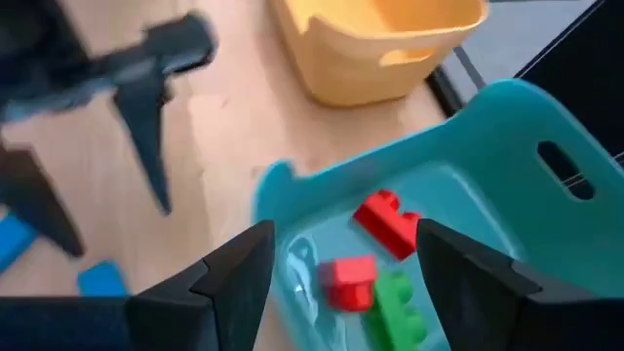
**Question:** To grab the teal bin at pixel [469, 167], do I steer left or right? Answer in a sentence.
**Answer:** Compared with the jaws, the teal bin at pixel [469, 167] is off to the right.

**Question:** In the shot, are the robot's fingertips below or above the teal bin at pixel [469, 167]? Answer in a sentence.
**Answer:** In the shot, the robot's fingertips are below the teal bin at pixel [469, 167].

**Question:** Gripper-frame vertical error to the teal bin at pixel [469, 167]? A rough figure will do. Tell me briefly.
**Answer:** Move 6 centimetres down.

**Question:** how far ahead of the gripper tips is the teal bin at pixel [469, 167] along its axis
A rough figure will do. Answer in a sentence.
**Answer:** For the fingertips to be even with the teal bin at pixel [469, 167], the arm must advance 23 centimetres.

